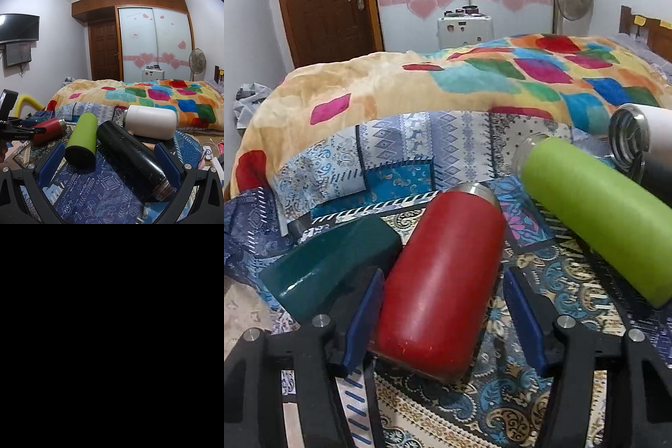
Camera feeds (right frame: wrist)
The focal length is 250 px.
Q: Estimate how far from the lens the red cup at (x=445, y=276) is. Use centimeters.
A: 12.1
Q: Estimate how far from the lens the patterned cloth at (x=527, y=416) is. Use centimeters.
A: 11.2
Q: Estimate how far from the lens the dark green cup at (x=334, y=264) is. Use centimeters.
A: 12.6
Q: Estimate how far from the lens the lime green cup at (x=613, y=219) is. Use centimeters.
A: 14.4
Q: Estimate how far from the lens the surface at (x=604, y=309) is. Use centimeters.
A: 15.0
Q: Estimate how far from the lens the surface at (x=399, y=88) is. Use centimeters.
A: 40.6
